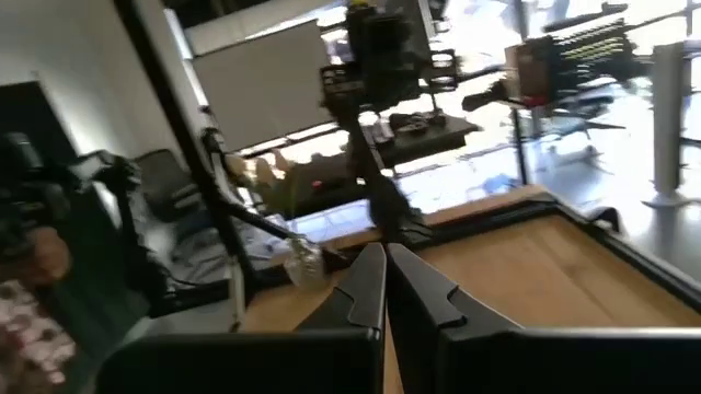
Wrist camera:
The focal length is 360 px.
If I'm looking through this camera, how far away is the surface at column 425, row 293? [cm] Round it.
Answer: approximately 7 centimetres
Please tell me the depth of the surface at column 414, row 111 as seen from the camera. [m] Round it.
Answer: approximately 1.52 metres
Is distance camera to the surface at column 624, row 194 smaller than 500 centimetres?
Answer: yes
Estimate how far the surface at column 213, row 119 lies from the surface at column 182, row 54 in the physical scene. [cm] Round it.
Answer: approximately 71 centimetres
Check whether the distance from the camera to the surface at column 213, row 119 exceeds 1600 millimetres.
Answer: yes
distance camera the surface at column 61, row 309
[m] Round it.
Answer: approximately 2.10 metres
